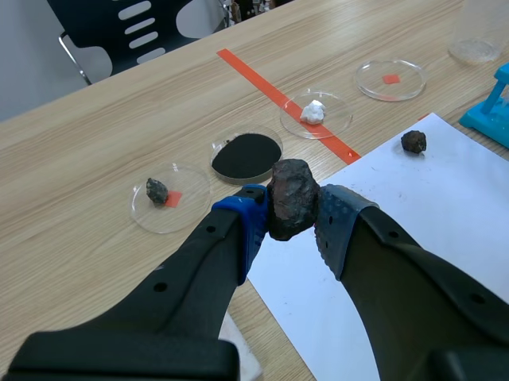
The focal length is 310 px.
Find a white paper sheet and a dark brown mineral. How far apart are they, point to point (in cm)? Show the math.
White paper sheet: at (446, 194), depth ≈ 31.0 cm
Dark brown mineral: at (156, 190), depth ≈ 32.9 cm
Gap across the image ≈ 29.5 cm
Depth gap = 32.9 − 31.0 = 1.9 cm
Straight-line distance = √(gap across the image² + depth gap²) = √(29.5² + 1.9²) = 29.6 cm
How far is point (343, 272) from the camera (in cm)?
11.9
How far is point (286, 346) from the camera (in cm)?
24.4
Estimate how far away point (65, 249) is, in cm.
31.9
